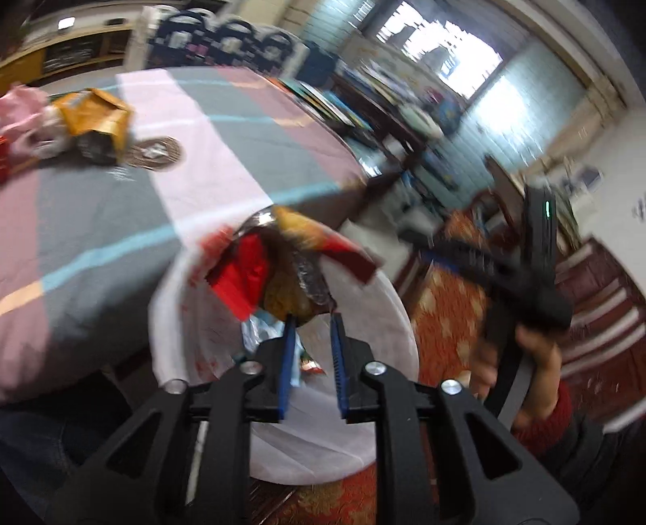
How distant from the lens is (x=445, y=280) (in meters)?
0.624

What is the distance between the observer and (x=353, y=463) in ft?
0.525

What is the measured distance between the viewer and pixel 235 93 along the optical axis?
46.1 cm

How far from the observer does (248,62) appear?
131.5cm

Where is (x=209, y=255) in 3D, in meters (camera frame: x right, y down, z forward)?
(-0.101, -0.004, 0.229)

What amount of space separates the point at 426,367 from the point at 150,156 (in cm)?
57.2

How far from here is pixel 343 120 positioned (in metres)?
0.569

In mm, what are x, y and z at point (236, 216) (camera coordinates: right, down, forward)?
(-87, -49, 271)

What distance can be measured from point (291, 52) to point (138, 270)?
2046 millimetres

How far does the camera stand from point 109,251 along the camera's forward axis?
17.1 centimetres

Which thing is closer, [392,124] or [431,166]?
[392,124]

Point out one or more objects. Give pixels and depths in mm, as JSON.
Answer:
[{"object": "bin", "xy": [387, 291], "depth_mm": 304}]

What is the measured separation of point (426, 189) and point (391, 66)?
222.0cm

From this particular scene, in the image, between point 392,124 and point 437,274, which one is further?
point 392,124

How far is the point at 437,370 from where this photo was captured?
1.382 feet

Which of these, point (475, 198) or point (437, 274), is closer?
point (437, 274)

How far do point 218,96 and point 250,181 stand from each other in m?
0.291

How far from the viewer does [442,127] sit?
1.305 metres
